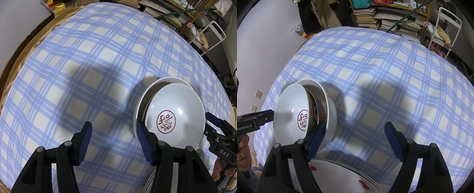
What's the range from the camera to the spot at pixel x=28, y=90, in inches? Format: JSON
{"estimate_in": 5.8}

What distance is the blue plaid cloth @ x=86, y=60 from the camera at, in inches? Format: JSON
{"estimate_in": 6.9}

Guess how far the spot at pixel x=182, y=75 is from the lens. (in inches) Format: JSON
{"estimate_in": 8.7}

